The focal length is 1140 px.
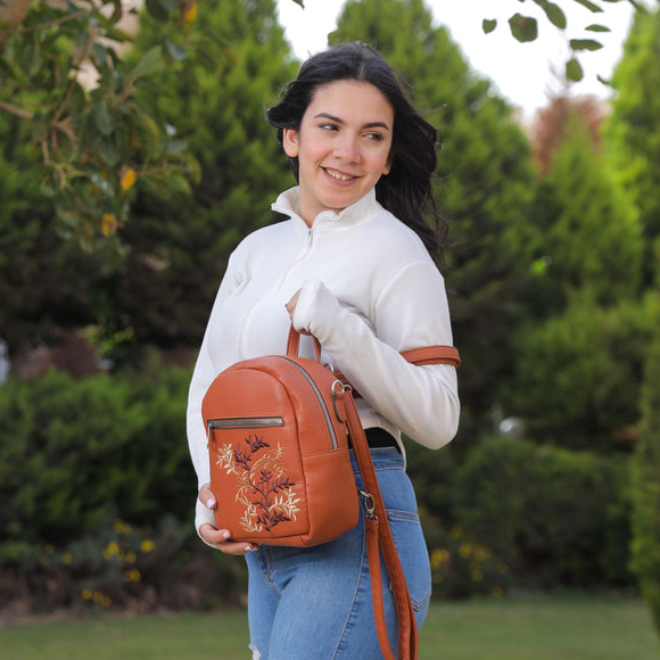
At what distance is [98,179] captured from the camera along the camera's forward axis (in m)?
3.96

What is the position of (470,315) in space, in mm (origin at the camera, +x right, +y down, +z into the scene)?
(1275, -129, 10353)

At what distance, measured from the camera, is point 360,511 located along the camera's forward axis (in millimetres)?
2101

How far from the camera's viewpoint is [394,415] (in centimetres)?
208

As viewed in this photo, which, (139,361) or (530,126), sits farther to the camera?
(530,126)

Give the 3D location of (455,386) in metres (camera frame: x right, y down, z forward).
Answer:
(0.24, 0.11, 2.18)

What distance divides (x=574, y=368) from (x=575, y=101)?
640 centimetres

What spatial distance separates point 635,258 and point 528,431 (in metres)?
2.26

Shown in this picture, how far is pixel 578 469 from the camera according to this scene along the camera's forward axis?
34.3 ft

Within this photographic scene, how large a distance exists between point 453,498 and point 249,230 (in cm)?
309

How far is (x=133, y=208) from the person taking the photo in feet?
30.6

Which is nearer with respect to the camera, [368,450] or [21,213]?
[368,450]

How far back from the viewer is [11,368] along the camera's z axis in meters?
9.66

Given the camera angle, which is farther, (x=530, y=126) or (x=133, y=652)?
(x=530, y=126)

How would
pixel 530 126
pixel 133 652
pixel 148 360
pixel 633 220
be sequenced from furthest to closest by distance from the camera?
1. pixel 530 126
2. pixel 633 220
3. pixel 148 360
4. pixel 133 652

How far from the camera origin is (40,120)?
12.9ft

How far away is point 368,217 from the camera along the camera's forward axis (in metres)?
2.30

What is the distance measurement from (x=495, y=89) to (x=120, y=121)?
746 centimetres

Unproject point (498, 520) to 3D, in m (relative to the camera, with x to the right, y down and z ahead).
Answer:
(1.52, 1.71, 10.29)

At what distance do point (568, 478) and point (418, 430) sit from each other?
8641 mm

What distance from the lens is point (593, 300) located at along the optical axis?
37.6 feet

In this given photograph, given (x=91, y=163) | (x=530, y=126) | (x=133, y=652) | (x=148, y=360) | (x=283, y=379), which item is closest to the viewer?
(x=283, y=379)

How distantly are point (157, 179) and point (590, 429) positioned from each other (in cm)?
790
